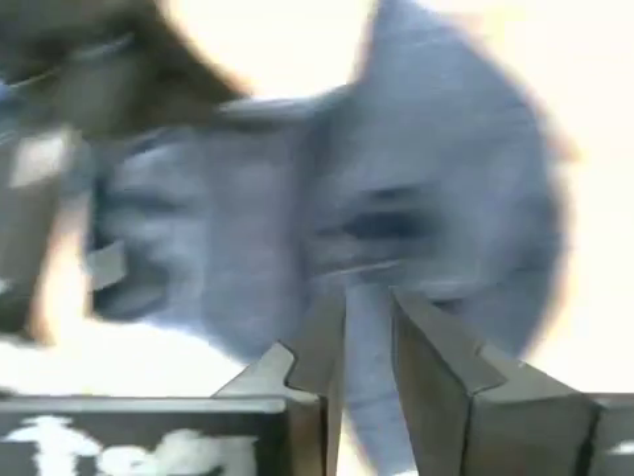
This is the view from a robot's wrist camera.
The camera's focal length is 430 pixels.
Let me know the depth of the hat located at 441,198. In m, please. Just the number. 0.184
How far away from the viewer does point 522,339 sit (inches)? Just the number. 7.1
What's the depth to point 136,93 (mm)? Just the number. 160
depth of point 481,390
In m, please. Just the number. 0.060
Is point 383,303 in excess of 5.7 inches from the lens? Yes
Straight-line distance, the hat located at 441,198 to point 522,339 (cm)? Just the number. 6.9
